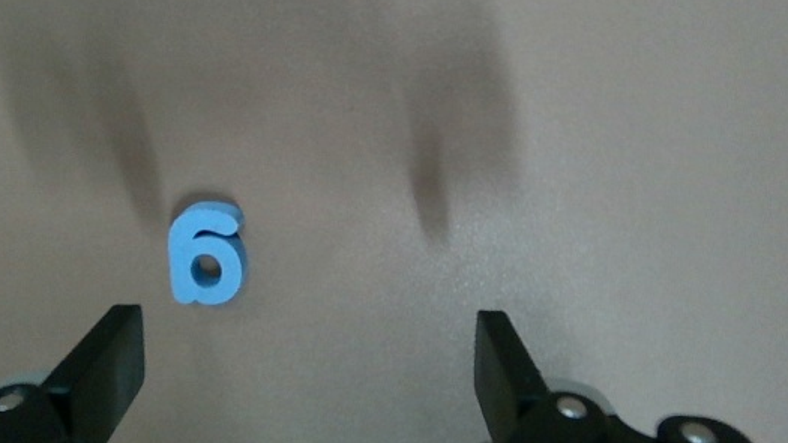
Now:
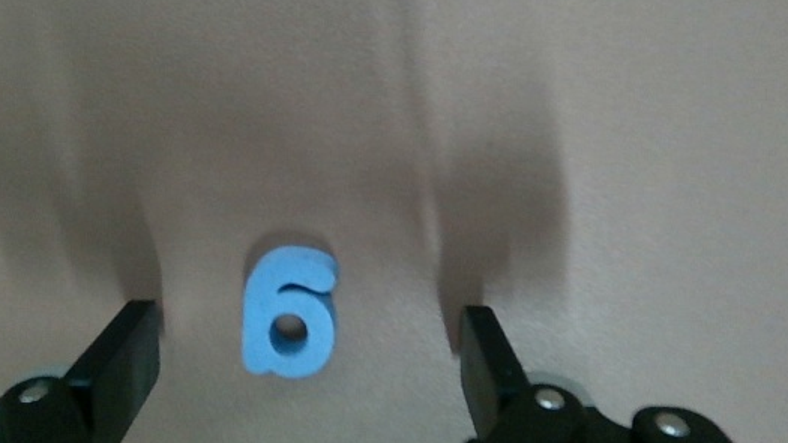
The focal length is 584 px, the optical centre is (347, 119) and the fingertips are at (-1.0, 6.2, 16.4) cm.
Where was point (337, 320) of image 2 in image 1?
[244, 255]
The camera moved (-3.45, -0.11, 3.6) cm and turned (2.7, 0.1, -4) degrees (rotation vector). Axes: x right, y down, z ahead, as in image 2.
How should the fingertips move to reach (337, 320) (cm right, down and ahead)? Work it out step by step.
In image 1: (244, 255)
Lens distortion: small
Without the rotation = (244, 255) rotated by (-2.7, -0.1, 4) degrees = (231, 277)
Parallax in x = 231 − 337 = -106 px
Pixels from centre = 231 − 347 = -116 px
Depth = (focal length × move right − pixels from centre × move ahead) ÷ parallax = (584 × (-3.45) − (-116) × 3.6) ÷ (-106) = (-2014.8 − (-417.6)) ÷ (-106) = -1597.2 ÷ (-106) = 15.1 cm
Right of the camera = (x − centre x) × depth ÷ focal length = (337 − 347) × 15.1 ÷ 584 = -0.3 cm
Down from the camera = (y − centre y) × depth ÷ focal length = (320 − 119) × 15.1 ÷ 584 = 5.2 cm
Offset = (right, down, depth) − fingertips = (-0.3, 5.2, 15.1) − (-1.0, 6.2, 16.4) = (0.7, -1.0, -1.3) cm
Between the fingers? maybe
